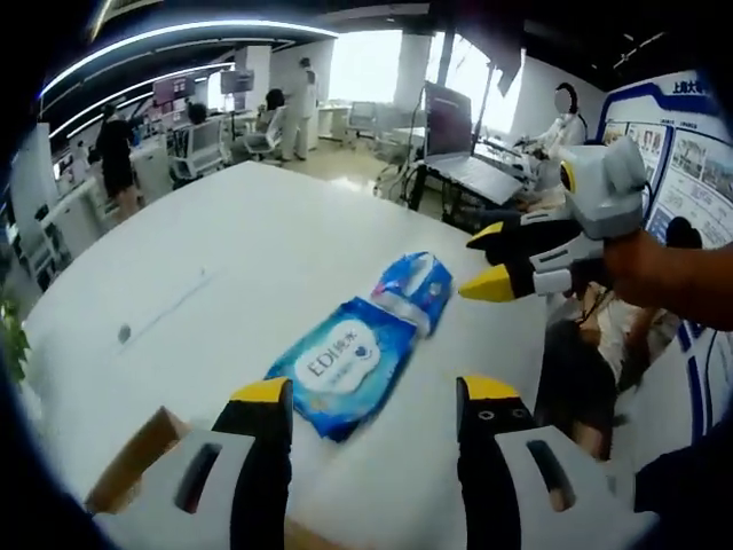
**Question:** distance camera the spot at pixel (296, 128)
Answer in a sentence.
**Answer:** The spot at pixel (296, 128) sits about 2.82 metres away.

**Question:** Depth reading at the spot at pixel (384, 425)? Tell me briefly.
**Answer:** 0.24 metres, roughly.

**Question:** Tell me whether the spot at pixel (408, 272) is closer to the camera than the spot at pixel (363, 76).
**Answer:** Yes.

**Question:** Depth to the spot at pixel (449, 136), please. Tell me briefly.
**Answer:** Looks like 0.66 metres.

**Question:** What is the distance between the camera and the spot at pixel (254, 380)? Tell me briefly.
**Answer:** Roughly 0.26 metres.

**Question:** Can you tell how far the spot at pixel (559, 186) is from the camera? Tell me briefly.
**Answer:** 1.21 metres.

